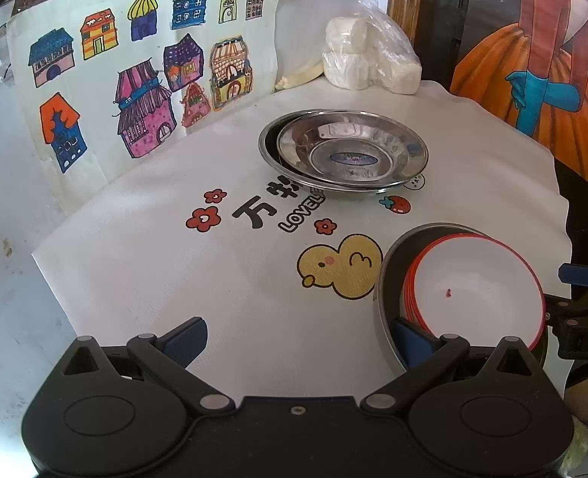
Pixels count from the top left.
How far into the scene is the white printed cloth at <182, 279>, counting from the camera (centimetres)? The white printed cloth at <182, 279> sits about 20.1 centimetres away.
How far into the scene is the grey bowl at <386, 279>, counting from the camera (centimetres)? The grey bowl at <386, 279> sits about 14.7 centimetres away.
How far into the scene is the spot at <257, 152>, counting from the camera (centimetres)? The spot at <257, 152> sits about 31.0 centimetres away.
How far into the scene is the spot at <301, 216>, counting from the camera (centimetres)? The spot at <301, 216> sits about 24.6 centimetres away.
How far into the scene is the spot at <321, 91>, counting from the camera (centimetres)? The spot at <321, 91> sits about 44.6 centimetres away.
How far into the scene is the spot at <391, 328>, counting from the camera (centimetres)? The spot at <391, 328> sits about 12.6 centimetres away.
